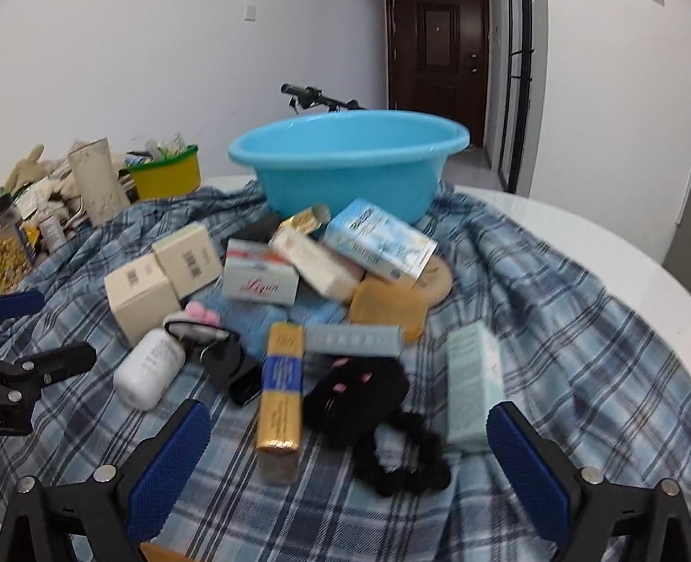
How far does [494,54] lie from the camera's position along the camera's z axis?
8.935 feet

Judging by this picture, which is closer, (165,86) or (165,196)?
(165,196)

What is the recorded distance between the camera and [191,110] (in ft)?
3.18

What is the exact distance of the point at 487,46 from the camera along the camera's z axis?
2899 millimetres

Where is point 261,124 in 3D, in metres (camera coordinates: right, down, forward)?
(-0.388, -0.738, 1.403)

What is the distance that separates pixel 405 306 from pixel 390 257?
0.04 m

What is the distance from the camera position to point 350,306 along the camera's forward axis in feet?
0.91

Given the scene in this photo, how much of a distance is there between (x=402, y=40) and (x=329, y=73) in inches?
80.78

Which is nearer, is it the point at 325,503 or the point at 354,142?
the point at 325,503

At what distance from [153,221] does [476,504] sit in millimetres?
523

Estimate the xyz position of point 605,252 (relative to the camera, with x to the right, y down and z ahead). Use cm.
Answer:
(38.7, -5.2, 38.4)

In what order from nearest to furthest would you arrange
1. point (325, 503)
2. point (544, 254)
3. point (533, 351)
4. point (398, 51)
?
1. point (325, 503)
2. point (533, 351)
3. point (544, 254)
4. point (398, 51)

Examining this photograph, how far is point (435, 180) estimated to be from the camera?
0.37m

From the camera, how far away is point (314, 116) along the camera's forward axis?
51.2 cm

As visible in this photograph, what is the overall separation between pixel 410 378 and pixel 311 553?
0.14 m

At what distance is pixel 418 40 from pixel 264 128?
3.88m

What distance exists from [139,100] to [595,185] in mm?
1889

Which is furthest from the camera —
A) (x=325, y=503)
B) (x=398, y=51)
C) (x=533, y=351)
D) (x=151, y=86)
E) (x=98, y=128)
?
(x=398, y=51)

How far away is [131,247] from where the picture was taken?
1.290 ft

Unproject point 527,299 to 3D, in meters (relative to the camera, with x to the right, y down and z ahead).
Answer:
(0.151, 0.013, 0.247)

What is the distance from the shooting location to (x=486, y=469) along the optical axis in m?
0.16

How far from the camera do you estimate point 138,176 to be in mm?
538

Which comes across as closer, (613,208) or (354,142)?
(354,142)
